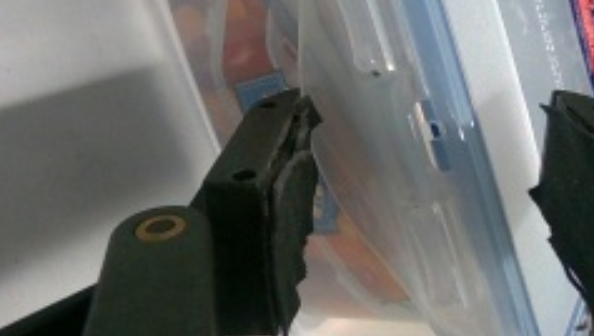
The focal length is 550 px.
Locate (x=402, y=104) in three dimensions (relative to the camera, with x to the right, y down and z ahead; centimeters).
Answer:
(1.7, -1.0, 8.3)

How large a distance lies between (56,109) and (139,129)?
0.056 feet

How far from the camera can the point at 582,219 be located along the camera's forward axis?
7.6cm

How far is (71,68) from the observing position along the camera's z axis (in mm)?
114

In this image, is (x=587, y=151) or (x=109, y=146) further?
(x=109, y=146)

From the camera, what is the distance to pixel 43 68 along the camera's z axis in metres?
0.11

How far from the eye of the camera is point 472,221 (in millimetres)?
85

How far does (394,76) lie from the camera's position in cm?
8.2

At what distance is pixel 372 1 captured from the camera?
0.08 metres

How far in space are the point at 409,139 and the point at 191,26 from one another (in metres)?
0.06

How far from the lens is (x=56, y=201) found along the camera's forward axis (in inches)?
4.29

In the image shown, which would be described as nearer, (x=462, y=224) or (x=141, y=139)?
(x=462, y=224)

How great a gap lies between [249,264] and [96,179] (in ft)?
0.17

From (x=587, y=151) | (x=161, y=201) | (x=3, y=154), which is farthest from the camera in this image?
(x=161, y=201)

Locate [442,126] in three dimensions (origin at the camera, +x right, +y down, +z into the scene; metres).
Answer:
(0.023, -0.006, 0.082)

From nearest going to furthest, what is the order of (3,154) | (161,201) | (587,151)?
(587,151)
(3,154)
(161,201)

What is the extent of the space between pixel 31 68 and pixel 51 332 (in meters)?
0.06

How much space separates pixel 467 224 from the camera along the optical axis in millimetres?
86

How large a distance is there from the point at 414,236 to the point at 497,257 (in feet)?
0.04

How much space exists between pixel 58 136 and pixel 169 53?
0.03 meters

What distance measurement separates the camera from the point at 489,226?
0.09 metres

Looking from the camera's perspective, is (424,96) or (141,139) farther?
(141,139)

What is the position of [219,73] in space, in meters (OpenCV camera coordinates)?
(-0.016, -0.020, 0.115)
